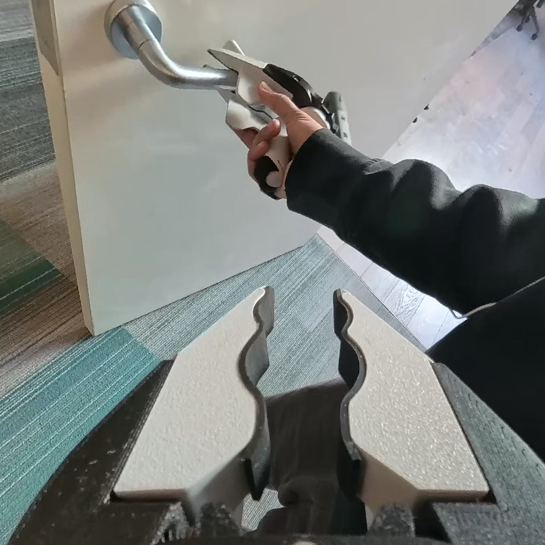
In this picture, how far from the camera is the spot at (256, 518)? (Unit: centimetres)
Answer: ~98.0 cm
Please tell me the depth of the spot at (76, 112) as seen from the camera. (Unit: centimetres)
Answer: ~46.0 cm
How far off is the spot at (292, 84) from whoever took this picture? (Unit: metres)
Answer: ~0.432 m
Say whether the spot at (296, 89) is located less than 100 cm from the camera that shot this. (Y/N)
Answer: Y
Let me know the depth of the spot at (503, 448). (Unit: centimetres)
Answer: ~6.2 cm
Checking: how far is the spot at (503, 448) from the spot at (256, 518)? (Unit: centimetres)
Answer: ~118.0 cm
